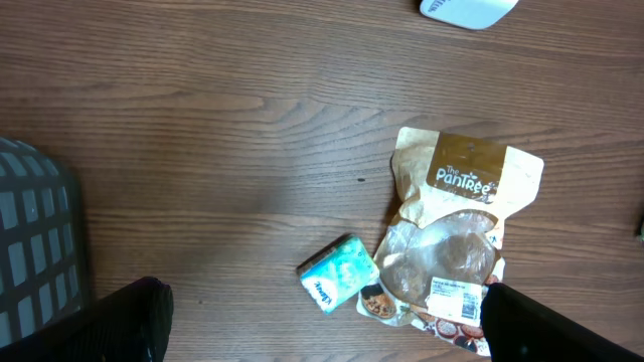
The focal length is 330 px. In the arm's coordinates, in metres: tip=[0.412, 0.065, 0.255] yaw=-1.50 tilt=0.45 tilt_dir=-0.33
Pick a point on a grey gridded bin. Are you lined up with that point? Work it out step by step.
Grey gridded bin: at (43, 260)
Spot straight below the gripper: (277, 203)
Error right in the picture ≈ -0.172 m
Error up in the picture ≈ -0.031 m
Picture right, in the arm's axes = (cos(yaw), sin(yaw)) = (cos(-1.50), sin(-1.50)) = (0.071, -0.997)
Picture up, in the arm's axes = (-sin(yaw), cos(yaw)) = (0.997, 0.071)
Move = error right · picture right + error up · picture up = -0.172 · (0.071, -0.997) + (-0.031) · (0.997, 0.071) = (-0.043, 0.169) m
Target = tip + move = (0.412, 0.065) + (-0.043, 0.169) = (0.369, 0.234) m
Length of the move = √((-0.043)² + 0.169²) = 0.174 m
Lined up (within 0.02 m)? 0.174 ≥ 0.02, so no
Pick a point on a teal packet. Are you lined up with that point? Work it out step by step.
Teal packet: at (340, 269)
Spot straight below the gripper: (277, 203)
Error right in the picture ≈ 0.064 m
Error up in the picture ≈ -0.068 m
Picture right, in the arm's axes = (cos(yaw), sin(yaw)) = (cos(-1.50), sin(-1.50)) = (0.071, -0.997)
Picture up, in the arm's axes = (-sin(yaw), cos(yaw)) = (0.997, 0.071)
Move = error right · picture right + error up · picture up = 0.064 · (0.071, -0.997) + (-0.068) · (0.997, 0.071) = (-0.063, -0.069) m
Target = tip + move = (0.412, 0.065) + (-0.063, -0.069) = (0.349, -0.004) m
Length of the move = √((-0.063)² + (-0.069)²) = 0.093 m
Lined up (within 0.02 m)? 0.093 ≥ 0.02, so no
